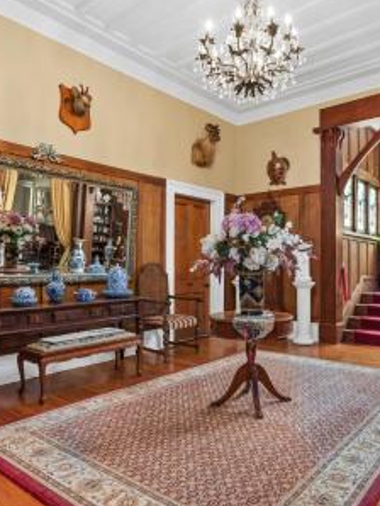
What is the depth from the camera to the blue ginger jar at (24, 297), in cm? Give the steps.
Edge pixels: (10, 299), (37, 299)
Actual size parallel to the image plane ≈ 25.4 cm
Size in the image = 37 - 10 = 27 px
Focal length ≈ 400 px
Depth = focal length * actual size / size in the image = 400 * 25.4 / 27 = 376.3 cm
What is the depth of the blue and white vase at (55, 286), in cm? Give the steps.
Edge pixels: (55, 269), (55, 303)
Actual size parallel to the image plane ≈ 33.9 cm
Size in the image = 303 - 269 = 34 px
Depth = focal length * actual size / size in the image = 400 * 33.9 / 34 = 398.8 cm
